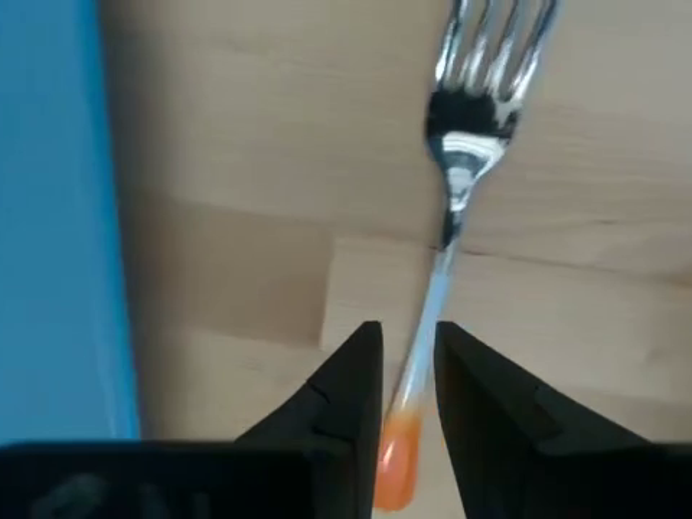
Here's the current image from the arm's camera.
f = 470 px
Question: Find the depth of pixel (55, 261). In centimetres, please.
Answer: 17.6

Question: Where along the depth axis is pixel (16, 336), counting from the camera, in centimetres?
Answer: 19.2

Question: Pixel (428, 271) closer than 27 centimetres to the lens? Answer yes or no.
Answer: Yes

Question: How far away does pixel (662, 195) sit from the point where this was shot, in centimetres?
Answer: 14.5

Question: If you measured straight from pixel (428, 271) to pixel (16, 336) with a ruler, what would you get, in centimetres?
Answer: 16.6

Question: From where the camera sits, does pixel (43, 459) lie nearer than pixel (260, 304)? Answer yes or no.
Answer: Yes

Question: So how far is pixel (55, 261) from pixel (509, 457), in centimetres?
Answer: 17.4

